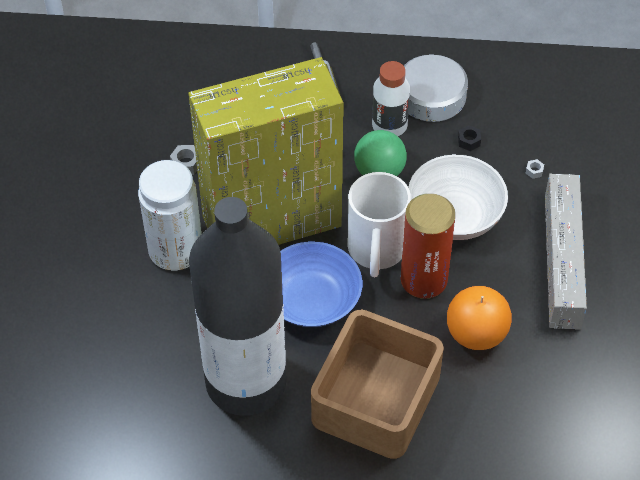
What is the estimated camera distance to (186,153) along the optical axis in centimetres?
177.6

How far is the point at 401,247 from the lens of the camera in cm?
167.6

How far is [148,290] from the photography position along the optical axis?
1.674 metres

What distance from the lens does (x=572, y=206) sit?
168.3cm

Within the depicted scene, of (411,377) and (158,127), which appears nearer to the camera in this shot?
(411,377)

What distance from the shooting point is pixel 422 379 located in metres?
1.539

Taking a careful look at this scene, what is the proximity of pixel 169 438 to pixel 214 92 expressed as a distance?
367 mm

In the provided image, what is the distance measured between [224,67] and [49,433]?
540 millimetres

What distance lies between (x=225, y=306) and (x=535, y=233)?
46.5 centimetres

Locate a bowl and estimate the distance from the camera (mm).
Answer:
(465, 191), 1745 mm

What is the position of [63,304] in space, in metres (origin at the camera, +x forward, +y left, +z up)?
(1.664, 0.287, -0.072)

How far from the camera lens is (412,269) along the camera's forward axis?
162.4 centimetres

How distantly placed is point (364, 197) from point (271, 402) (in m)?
0.263

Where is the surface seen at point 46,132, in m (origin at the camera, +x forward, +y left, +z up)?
(1.806, 0.332, 0.131)

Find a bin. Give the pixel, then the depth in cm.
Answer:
(376,383), 160.1 cm

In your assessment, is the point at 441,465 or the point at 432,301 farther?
the point at 432,301

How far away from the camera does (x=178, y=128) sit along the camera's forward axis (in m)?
1.809

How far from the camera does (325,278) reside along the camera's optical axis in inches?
66.06

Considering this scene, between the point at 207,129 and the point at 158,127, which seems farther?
the point at 158,127
